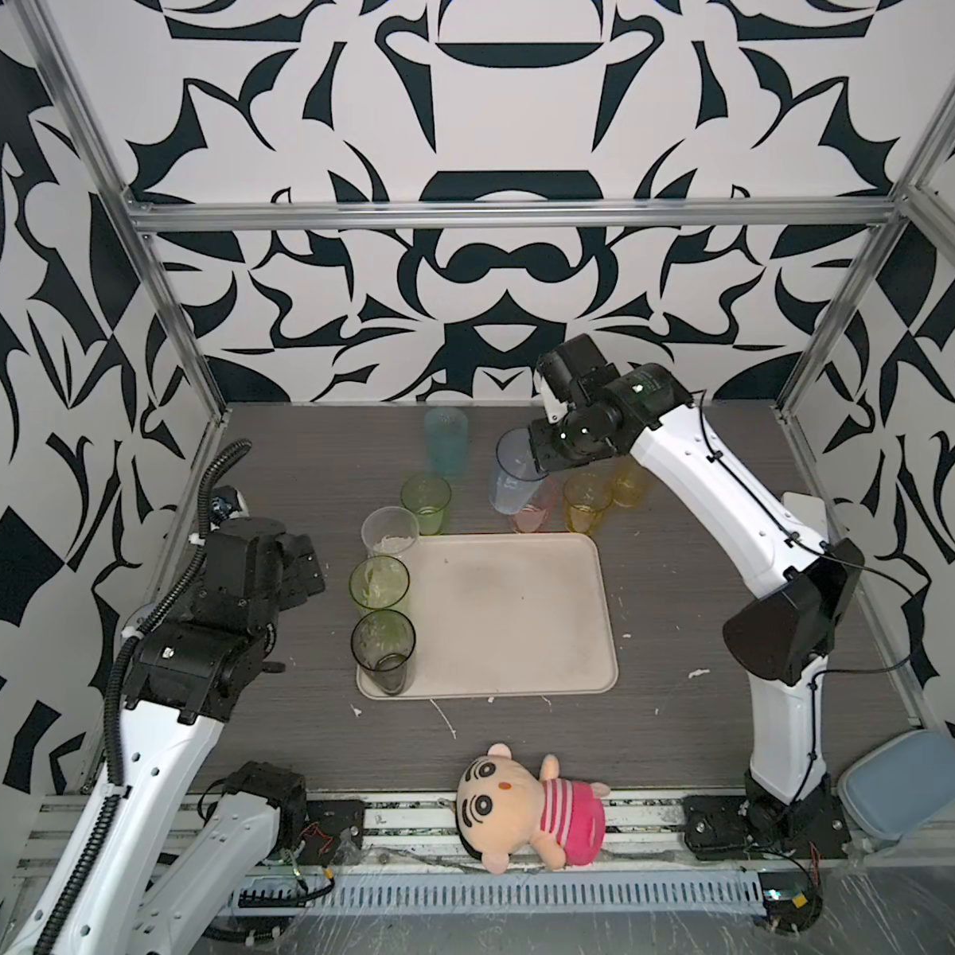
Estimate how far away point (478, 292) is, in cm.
107.7
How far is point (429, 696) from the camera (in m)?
0.856
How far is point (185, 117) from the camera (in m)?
0.859
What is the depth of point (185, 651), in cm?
46.9
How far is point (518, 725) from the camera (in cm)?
84.7
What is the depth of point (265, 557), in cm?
53.1
